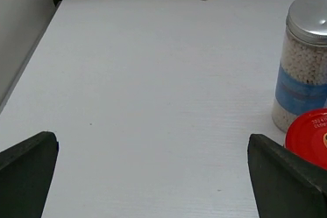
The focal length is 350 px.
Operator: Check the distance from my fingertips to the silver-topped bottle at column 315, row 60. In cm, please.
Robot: 21.1
